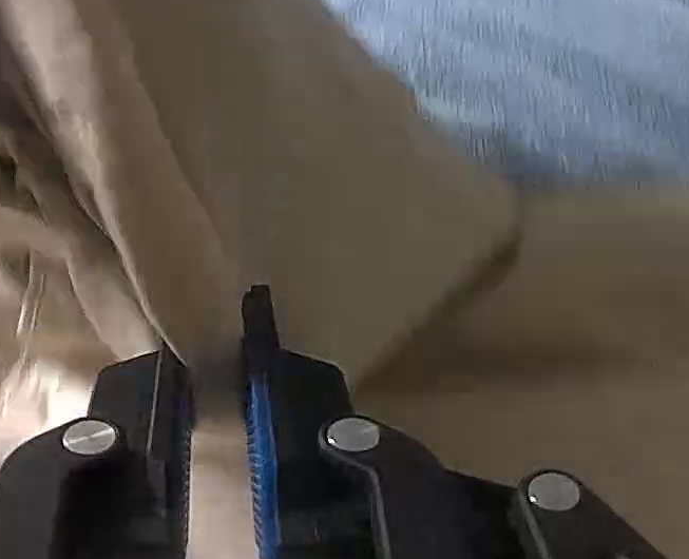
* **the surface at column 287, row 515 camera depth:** 8cm
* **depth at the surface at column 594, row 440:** 16cm
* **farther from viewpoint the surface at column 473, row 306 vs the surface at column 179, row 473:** The surface at column 473, row 306
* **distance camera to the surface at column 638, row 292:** 20cm
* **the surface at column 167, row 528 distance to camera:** 7cm
